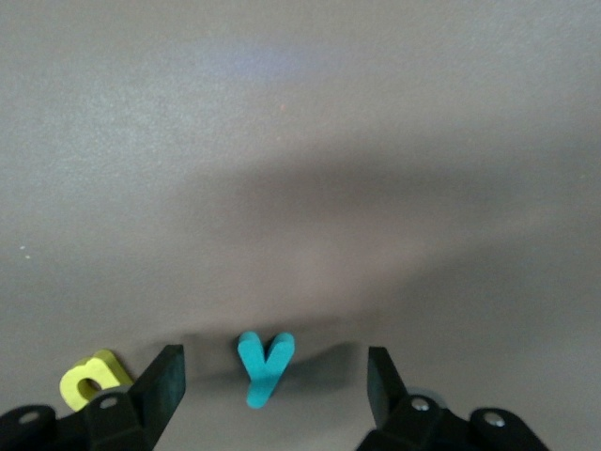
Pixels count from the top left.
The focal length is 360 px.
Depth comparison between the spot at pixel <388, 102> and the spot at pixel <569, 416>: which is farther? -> The spot at pixel <569, 416>.
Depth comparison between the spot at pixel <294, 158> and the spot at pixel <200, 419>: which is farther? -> The spot at pixel <200, 419>.
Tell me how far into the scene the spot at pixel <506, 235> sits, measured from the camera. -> 15.3 cm.
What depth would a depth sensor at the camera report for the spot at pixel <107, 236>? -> 14.9 cm.
